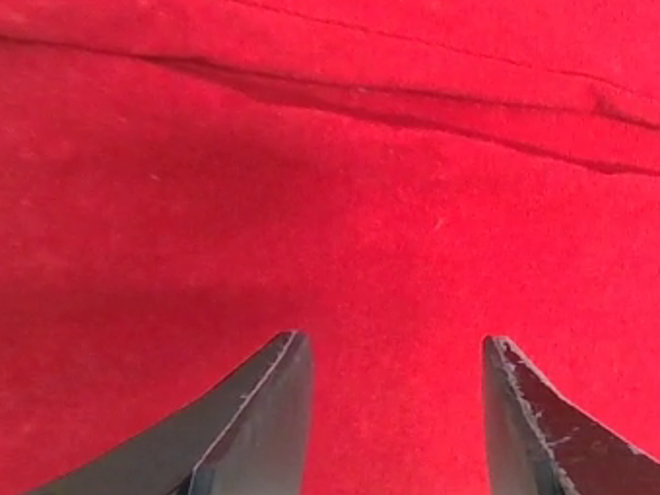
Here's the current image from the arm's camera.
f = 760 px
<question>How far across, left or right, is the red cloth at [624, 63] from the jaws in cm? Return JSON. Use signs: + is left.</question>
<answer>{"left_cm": -6.7}</answer>
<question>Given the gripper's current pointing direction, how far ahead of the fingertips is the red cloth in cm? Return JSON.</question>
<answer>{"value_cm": 11.2}</answer>
